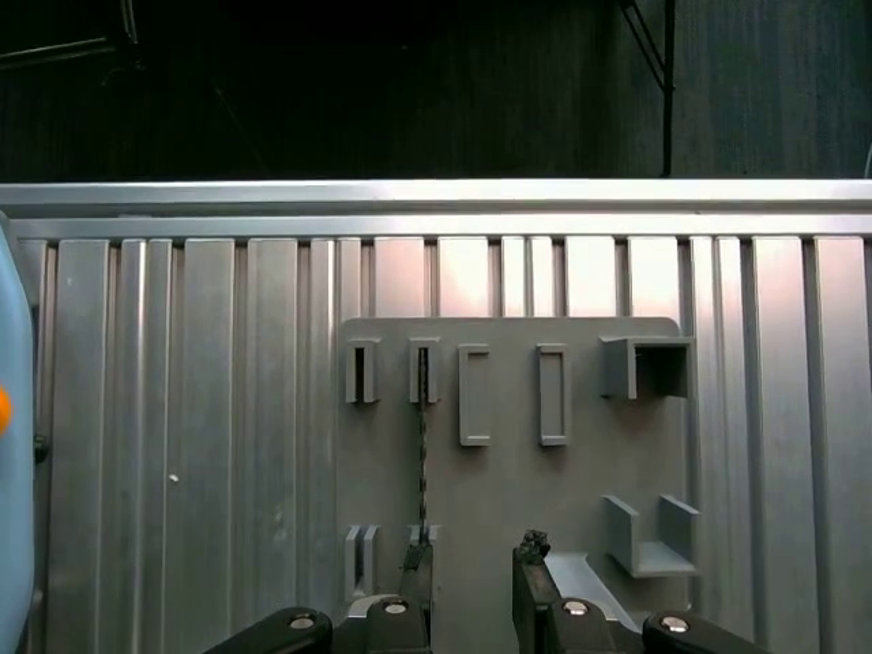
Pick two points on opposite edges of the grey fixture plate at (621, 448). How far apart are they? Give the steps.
Actual size ≈ 21.0 cm
Opposite edges: (337, 486), (686, 484)
Size in pixels = √((686 - 337)² + (486 - 484)²) = 349 px
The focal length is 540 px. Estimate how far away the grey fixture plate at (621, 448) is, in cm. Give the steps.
Depth = focal length · actual size / size in pixels = 540 · 21.0 / 349 = 32.5 cm
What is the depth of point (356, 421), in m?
0.325
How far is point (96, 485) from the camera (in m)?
0.327
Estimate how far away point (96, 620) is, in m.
0.324
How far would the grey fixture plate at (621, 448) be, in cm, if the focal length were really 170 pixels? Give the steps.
Depth = focal length · actual size / size in pixels = 170 · 21.0 / 349 = 10.2 cm
